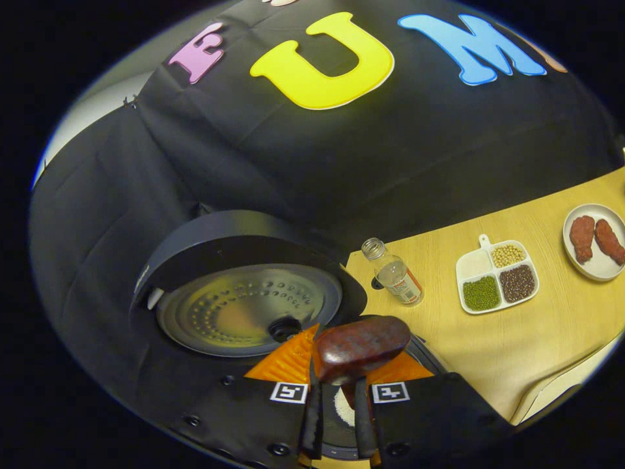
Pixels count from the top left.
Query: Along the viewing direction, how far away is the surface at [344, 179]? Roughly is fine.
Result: 62 cm.
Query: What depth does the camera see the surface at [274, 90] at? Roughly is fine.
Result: 48 cm.
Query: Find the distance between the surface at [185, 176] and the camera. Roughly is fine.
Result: 80 cm.
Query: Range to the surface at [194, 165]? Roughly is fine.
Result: 75 cm.
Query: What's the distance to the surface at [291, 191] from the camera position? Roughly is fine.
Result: 71 cm.
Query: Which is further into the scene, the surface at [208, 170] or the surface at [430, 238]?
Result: The surface at [208, 170].
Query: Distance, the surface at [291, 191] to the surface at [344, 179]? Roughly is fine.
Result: 20 cm.
